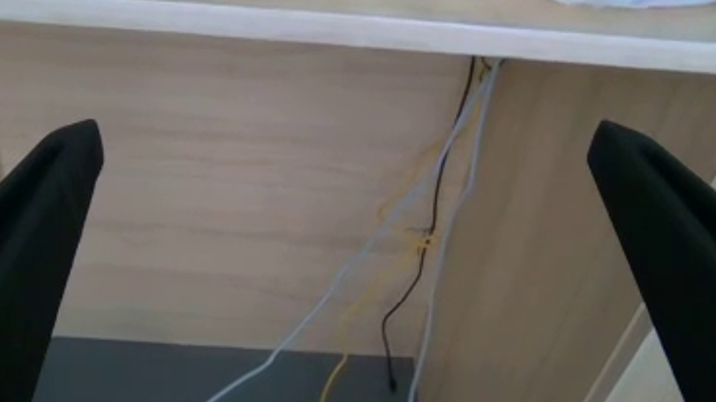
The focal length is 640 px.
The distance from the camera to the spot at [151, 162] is 38.0 inches.
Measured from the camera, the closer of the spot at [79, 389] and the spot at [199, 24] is the spot at [199, 24].
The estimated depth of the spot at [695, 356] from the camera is 4.1 inches.
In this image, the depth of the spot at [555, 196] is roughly 27.5 inches.
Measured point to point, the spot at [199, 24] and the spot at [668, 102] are 14.4 inches apart.
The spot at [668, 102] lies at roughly 20.1 inches from the camera.
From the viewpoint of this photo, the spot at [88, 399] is 44.9 inches away.
